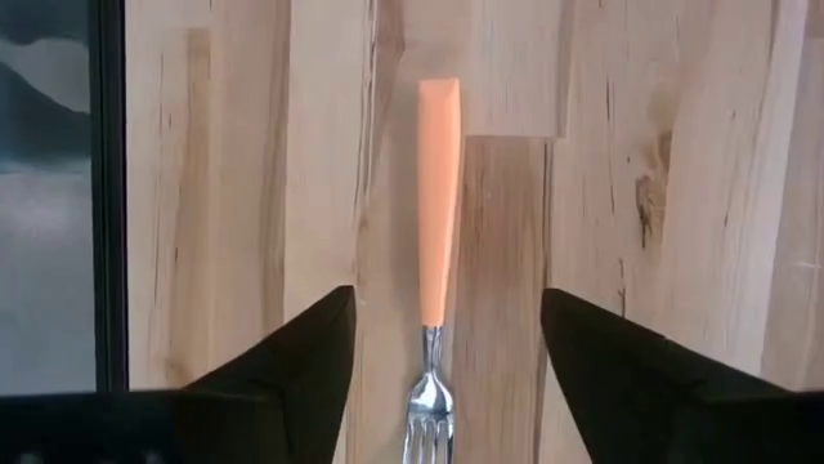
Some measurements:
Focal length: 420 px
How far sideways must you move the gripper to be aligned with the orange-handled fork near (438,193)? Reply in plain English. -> The arm's lateral step to align the jaws with the orange-handled fork near (438,193) is 0.1in to the left.
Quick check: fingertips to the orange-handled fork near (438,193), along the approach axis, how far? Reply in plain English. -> The gripper's remaining advance to be level with the orange-handled fork near (438,193) is 3.4in.
